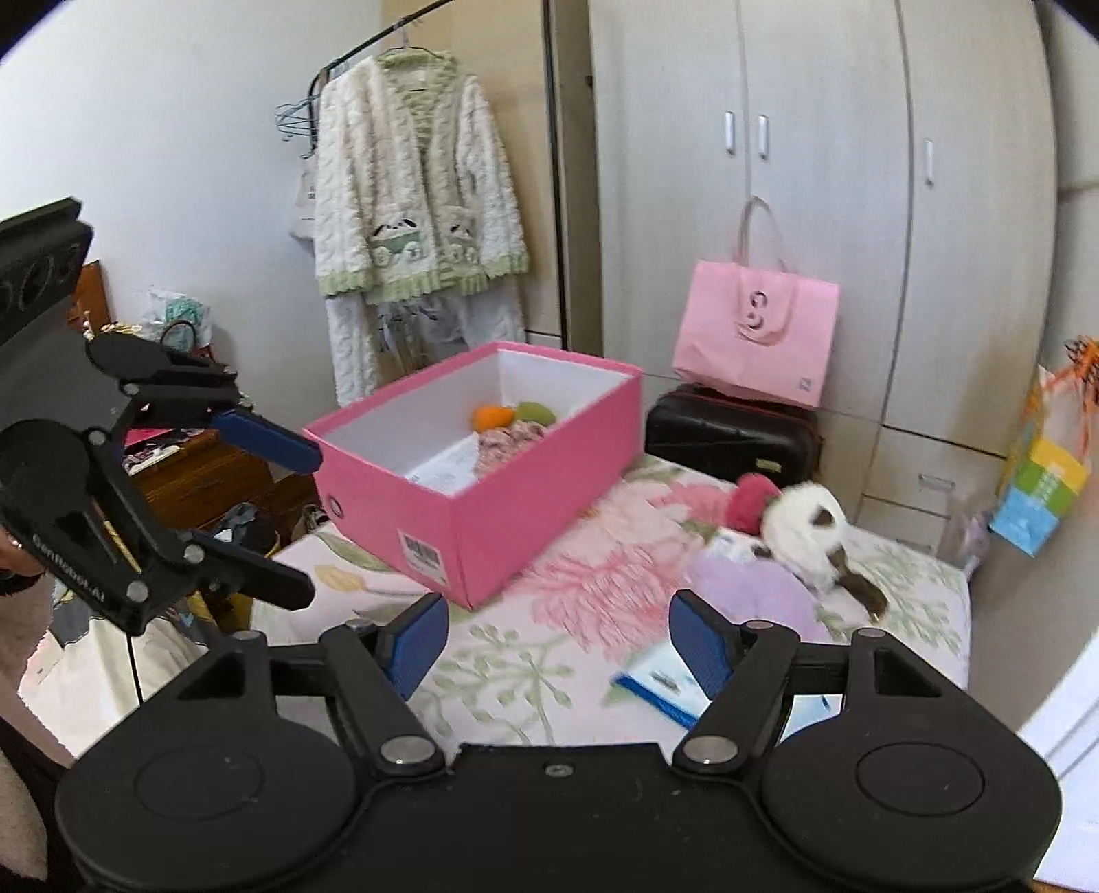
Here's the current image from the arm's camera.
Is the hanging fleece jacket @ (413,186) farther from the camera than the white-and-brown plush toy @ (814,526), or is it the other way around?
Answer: The hanging fleece jacket.
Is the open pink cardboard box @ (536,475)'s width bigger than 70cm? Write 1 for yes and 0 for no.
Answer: 0
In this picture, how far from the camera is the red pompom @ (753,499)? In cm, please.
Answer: Close to 43.0cm.
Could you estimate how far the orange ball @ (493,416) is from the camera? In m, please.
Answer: It's about 0.607m away.
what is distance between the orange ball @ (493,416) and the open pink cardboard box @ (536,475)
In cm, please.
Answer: It's about 22.5cm.
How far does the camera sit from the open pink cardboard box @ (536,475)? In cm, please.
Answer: 40.3cm.
